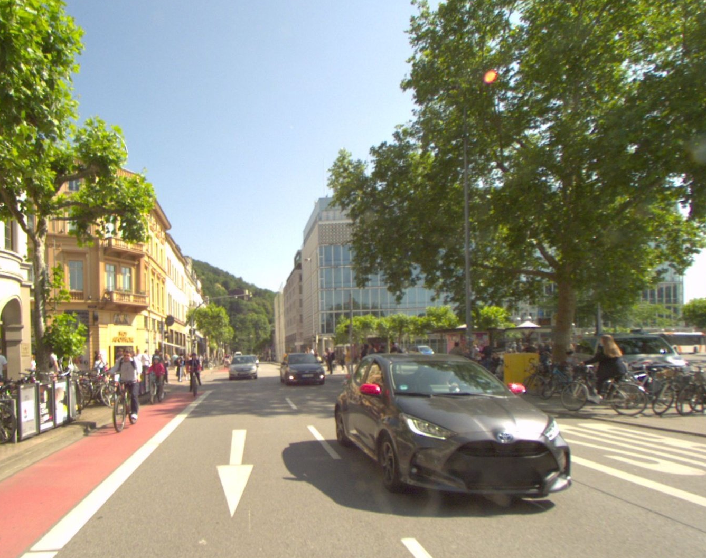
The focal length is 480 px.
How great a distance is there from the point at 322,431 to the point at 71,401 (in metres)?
5.45

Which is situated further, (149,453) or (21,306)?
(21,306)

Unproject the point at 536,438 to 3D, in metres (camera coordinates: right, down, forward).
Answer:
(3.29, 3.02, 9.65)

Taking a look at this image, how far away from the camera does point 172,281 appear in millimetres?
54267

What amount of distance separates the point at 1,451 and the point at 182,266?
2381 inches

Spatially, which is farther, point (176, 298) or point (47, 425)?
point (176, 298)

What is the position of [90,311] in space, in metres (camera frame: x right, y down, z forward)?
(-22.39, 2.43, 37.19)

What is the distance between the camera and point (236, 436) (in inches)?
346

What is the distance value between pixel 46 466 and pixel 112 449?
1.53m

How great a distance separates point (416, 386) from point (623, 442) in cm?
454

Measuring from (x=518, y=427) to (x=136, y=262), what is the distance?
34.8 meters

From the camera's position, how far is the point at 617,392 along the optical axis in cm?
1216

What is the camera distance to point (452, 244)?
24.8 meters

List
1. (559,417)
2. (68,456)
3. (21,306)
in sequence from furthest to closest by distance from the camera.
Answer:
(21,306) → (559,417) → (68,456)

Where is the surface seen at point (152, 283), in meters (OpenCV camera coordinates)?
(-18.52, 0.14, 41.65)

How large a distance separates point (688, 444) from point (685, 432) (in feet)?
3.43

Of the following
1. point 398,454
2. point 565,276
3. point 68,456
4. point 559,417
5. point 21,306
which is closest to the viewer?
point 398,454

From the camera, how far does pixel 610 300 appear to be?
2510 cm

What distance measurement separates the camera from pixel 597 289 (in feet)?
73.9

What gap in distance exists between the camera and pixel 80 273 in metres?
40.0

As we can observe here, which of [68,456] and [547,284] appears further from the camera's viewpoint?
[547,284]

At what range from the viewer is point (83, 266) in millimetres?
33720

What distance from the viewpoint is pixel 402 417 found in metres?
5.67
